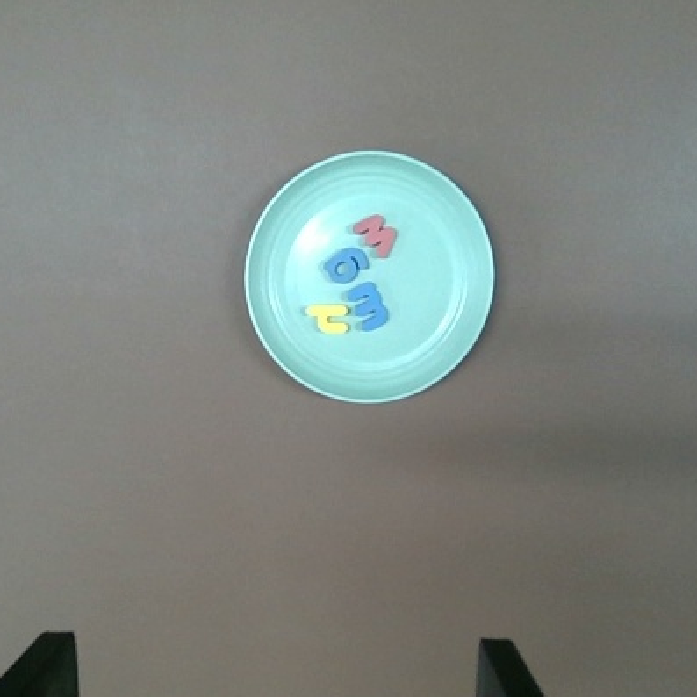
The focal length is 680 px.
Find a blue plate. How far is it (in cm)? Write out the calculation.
Position in the image: (369, 258)
Opposite edges: (281, 365), (457, 189)
Size in pixels = √((457 - 281)² + (365 - 189)²) = 249 px
Actual size ≈ 19.9 cm
Distance from the camera = focal length × actual size / size in pixels = 680 × 19.9 / 249 = 54.3 cm
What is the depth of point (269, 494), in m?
0.618
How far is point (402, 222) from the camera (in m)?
0.552
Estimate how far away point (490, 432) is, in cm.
59.5
